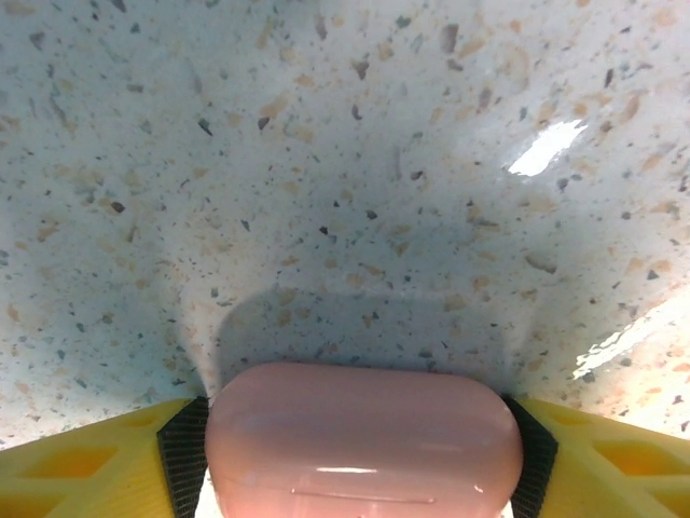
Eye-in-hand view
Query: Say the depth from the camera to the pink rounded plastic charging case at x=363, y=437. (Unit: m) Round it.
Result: Approximately 0.07 m
